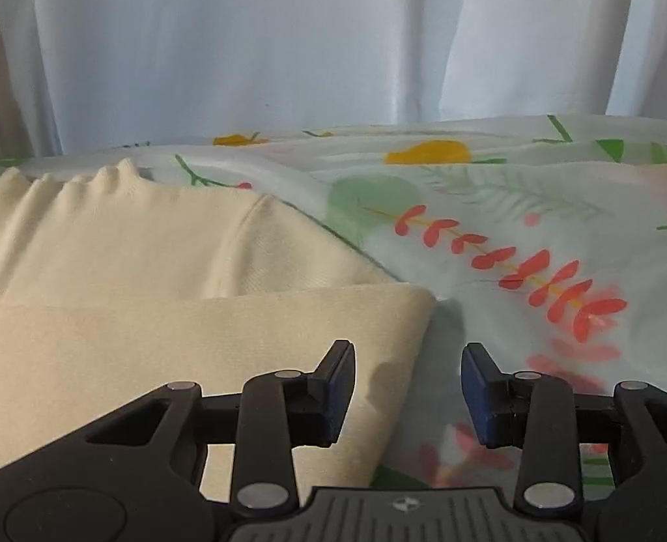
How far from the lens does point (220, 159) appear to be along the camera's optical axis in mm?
334

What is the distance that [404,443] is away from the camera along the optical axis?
0.583ft

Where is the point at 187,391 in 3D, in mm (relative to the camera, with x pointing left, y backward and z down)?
(30, -93, 24)

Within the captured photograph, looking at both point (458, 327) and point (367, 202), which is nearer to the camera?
point (458, 327)

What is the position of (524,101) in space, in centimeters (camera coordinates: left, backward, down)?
(-15.9, -37.1, -14.3)

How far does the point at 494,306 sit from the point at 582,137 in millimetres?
196

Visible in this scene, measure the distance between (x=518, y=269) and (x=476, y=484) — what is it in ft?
0.38

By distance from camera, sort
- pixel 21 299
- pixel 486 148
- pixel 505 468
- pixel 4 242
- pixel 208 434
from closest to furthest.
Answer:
pixel 208 434, pixel 505 468, pixel 21 299, pixel 4 242, pixel 486 148

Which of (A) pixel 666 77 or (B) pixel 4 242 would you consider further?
(A) pixel 666 77

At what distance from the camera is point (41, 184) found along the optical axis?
1.030 ft

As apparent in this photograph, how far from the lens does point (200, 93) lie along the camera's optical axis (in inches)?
15.50

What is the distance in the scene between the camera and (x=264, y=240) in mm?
257

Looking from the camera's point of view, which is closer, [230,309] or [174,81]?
[230,309]

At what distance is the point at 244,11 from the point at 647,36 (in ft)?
1.11

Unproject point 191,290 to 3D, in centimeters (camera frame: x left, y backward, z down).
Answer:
(7.2, -24.1, 1.0)

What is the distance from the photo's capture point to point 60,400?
0.634 ft

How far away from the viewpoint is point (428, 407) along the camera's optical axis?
0.19 meters

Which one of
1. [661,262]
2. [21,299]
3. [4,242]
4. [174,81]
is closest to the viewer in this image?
[661,262]

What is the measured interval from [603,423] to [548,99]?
35.7cm

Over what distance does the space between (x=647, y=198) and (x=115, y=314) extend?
0.30 meters

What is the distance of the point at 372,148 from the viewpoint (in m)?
0.36

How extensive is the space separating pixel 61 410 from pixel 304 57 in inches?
12.37

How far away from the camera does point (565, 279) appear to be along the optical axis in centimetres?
21.9
